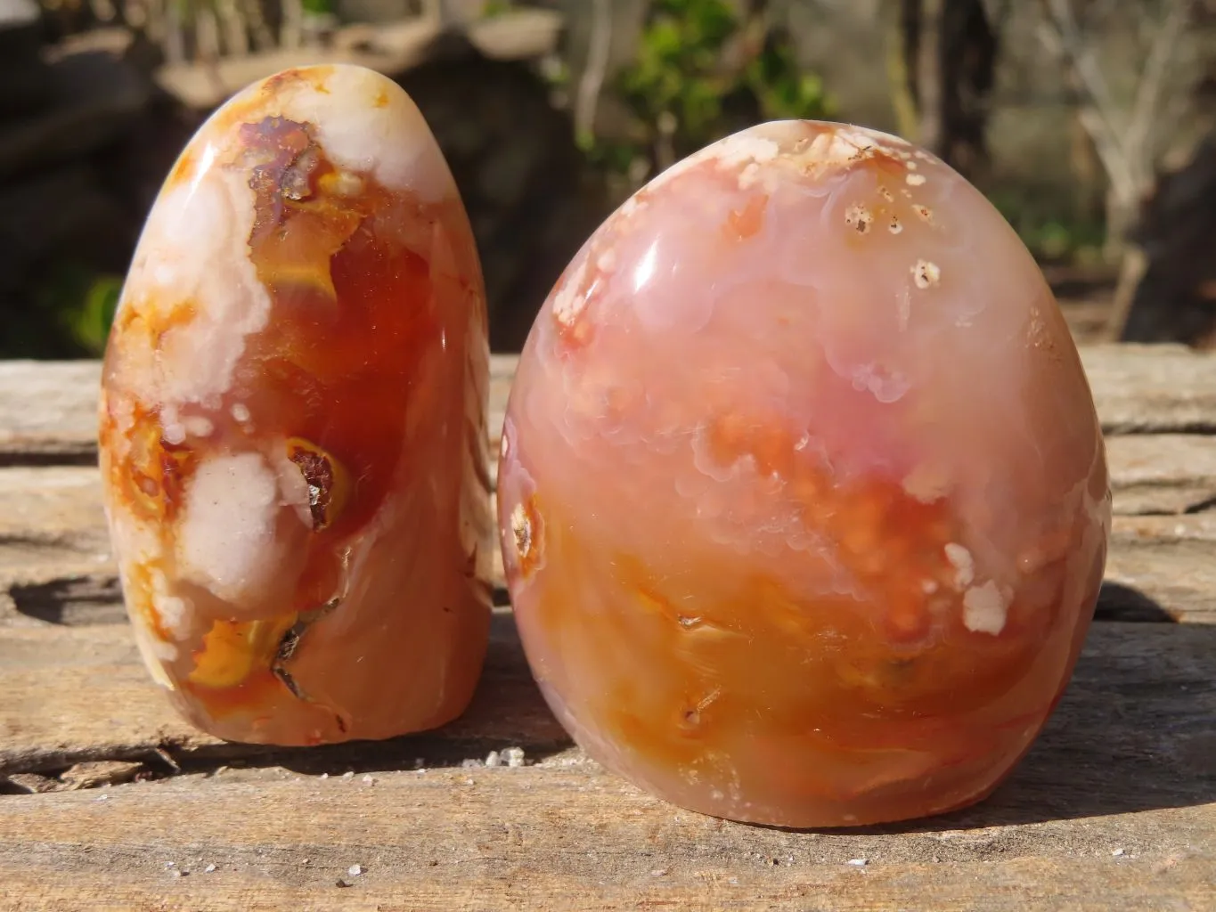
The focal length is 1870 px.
In the real world, how wide is the smaller agate free form seen at [805, 486]? [centimetres]
Answer:
6.9
How far from the camera would you say the smaller agate free form seen at [805, 486] is? [centimetres]
Answer:
21.2
